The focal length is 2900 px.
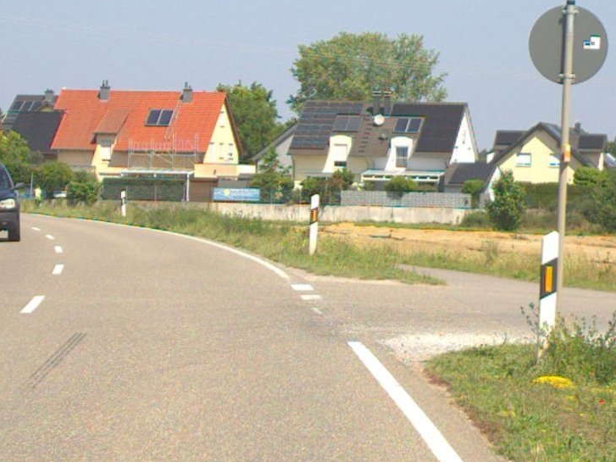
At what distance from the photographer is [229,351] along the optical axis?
23930mm

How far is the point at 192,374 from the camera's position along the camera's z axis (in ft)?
69.1

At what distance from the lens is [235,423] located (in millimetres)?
17154

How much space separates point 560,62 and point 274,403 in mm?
4479

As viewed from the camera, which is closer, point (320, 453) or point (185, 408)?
point (320, 453)

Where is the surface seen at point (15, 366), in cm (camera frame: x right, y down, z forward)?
(-219, 101, 2182)

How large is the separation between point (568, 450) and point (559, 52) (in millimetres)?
7404

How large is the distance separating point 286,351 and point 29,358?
231cm

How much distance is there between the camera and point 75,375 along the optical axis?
2104 cm

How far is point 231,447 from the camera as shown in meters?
15.8

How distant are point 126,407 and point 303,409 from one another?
112 cm

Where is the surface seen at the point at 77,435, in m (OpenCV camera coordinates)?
(-1.30, 1.15, 16.42)

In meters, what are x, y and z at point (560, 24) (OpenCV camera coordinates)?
(1.90, -1.55, 21.83)

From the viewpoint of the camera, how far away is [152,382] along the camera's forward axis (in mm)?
20090

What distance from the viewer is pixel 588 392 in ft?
65.2

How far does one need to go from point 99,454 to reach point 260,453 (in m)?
0.86

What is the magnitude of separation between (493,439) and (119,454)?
2.30 metres

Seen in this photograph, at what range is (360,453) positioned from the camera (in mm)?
15513

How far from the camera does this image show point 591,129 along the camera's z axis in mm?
21788
